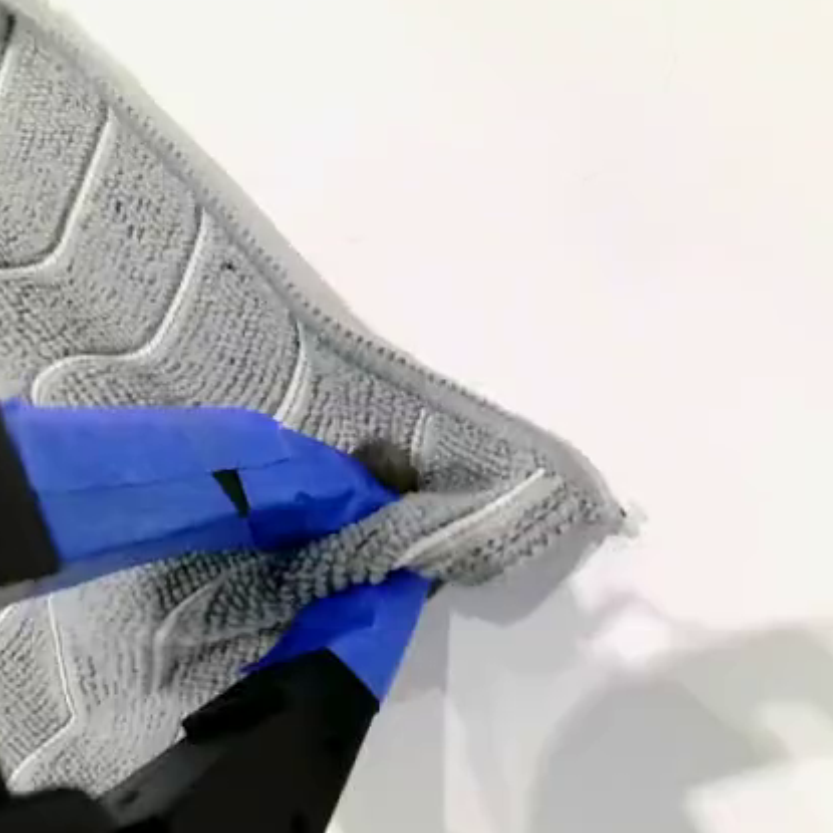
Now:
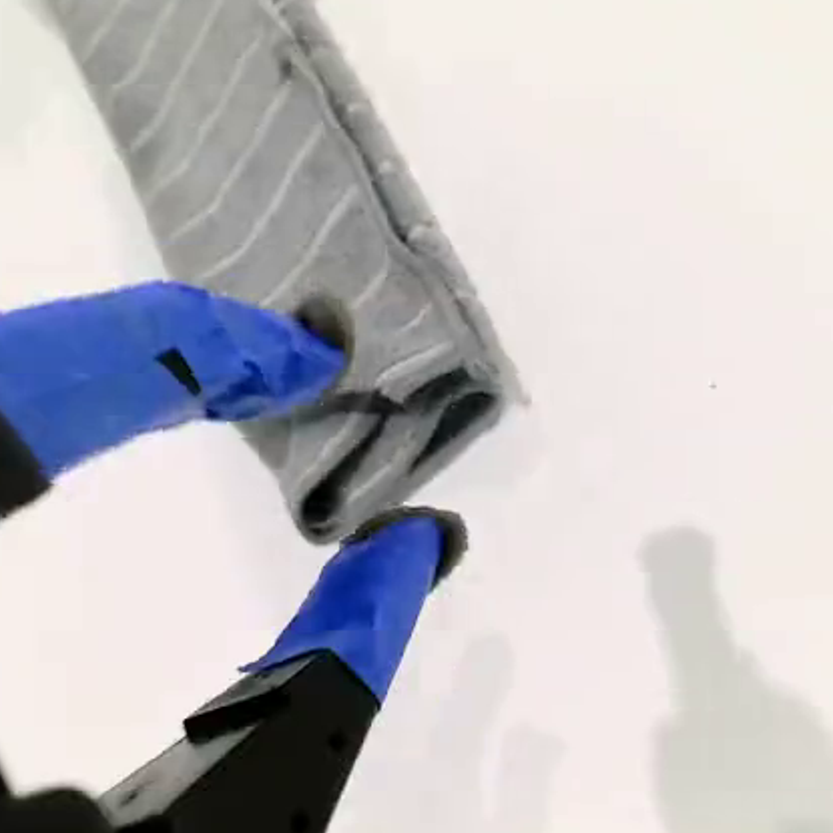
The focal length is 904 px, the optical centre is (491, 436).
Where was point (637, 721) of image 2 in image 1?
out of view
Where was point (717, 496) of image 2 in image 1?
out of view
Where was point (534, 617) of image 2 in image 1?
out of view
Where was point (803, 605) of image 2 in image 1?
out of view
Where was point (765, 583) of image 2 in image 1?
out of view
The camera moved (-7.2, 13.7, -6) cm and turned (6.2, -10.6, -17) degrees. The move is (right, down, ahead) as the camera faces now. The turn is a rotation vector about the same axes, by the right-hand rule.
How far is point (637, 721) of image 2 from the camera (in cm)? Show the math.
In image 1: out of view, so can't triangulate
Depth by eye ~ 23.0 cm
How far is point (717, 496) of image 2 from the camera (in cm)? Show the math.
In image 1: out of view, so can't triangulate
Depth by eye ~ 22.0 cm
